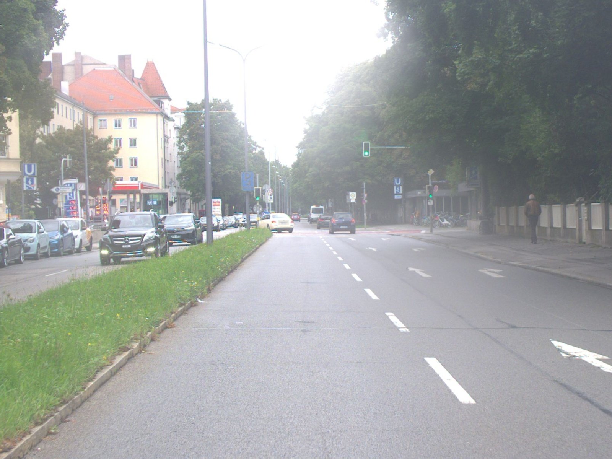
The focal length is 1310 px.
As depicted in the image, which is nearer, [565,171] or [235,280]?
[235,280]

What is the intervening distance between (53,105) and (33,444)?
44965 mm

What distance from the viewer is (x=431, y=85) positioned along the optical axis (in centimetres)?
5997

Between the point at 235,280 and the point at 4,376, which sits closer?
the point at 4,376

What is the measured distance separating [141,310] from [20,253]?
30121mm

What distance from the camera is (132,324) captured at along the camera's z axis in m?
13.7

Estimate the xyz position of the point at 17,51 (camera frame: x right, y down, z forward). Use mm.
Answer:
(-8999, -5531, 40900)

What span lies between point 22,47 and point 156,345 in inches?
1190

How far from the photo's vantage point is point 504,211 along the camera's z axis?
69553 mm

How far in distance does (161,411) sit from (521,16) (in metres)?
27.3

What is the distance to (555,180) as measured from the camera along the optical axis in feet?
176

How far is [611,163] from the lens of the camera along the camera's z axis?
5065cm

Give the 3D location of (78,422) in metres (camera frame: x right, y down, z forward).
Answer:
(-1.64, 1.38, 9.47)

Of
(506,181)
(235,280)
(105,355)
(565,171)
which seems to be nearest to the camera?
(105,355)

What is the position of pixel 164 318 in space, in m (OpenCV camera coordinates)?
(-1.68, 1.05, 15.55)

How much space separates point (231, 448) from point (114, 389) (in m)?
2.87

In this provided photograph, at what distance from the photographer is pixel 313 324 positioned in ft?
57.7

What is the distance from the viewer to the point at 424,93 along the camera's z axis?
6031 centimetres

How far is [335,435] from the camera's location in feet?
29.8

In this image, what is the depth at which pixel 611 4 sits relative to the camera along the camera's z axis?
24320 mm

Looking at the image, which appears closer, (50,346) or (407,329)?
(50,346)

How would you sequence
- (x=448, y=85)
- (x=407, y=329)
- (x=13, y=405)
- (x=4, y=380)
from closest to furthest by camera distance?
(x=13, y=405) → (x=4, y=380) → (x=407, y=329) → (x=448, y=85)

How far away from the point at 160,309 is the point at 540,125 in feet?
116
